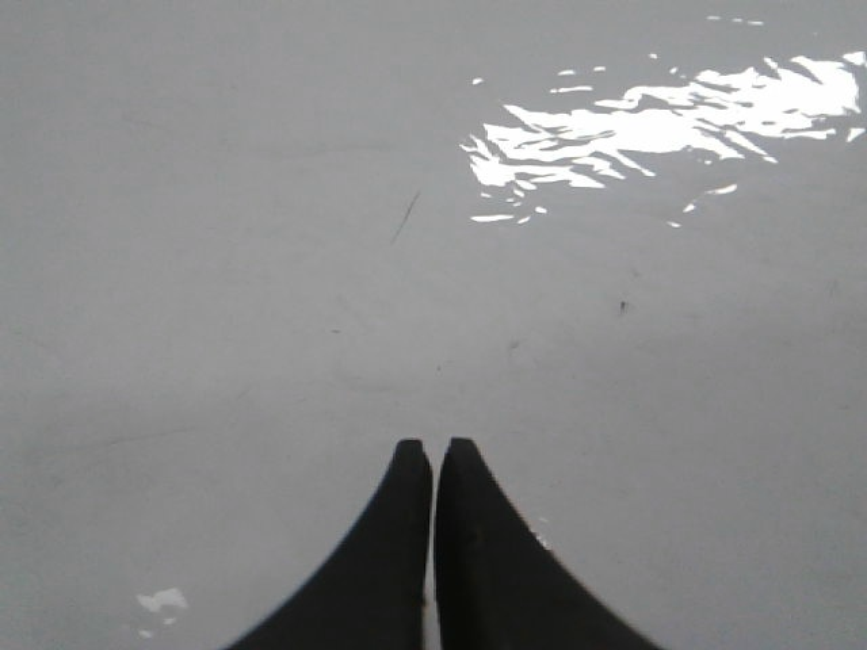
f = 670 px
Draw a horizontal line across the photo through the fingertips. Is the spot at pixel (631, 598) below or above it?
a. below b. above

a.

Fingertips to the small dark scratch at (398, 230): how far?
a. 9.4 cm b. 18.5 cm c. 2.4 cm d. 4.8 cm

a.

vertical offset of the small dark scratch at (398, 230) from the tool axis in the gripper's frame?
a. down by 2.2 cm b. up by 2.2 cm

b.

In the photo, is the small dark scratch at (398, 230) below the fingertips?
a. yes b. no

b.

